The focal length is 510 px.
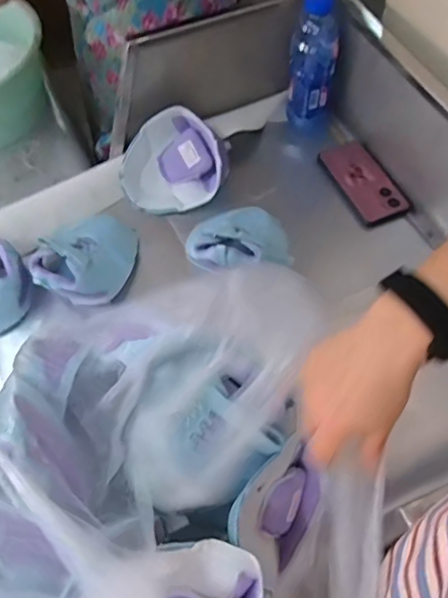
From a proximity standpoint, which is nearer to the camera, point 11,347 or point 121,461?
point 121,461

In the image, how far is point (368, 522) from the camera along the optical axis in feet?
1.17

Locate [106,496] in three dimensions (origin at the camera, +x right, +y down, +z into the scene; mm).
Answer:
(-99, 168, 419)

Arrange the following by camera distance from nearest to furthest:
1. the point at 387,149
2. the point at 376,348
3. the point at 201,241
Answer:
the point at 376,348 → the point at 201,241 → the point at 387,149

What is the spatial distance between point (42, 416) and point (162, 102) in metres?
0.62

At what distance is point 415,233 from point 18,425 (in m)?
0.62

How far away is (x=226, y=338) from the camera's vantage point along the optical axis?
42.2 cm

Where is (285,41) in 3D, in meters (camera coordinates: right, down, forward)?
(0.101, -0.409, 0.854)

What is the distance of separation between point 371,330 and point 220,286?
4.94 inches

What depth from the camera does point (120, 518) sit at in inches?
16.14

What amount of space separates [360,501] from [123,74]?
66.4 centimetres

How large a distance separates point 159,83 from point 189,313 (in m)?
0.58

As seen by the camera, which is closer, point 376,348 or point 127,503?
point 376,348

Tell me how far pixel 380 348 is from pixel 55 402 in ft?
0.95

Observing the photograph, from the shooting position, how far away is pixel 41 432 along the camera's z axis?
1.405 feet

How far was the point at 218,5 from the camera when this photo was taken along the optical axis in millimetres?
876

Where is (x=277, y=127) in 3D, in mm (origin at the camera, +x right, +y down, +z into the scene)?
(93, -291, 902)

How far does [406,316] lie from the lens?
0.33 meters

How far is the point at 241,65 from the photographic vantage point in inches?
35.02

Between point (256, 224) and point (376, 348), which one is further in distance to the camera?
point (256, 224)

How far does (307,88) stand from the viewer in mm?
827

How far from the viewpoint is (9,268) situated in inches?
28.08

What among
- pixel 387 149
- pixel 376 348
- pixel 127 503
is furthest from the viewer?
pixel 387 149
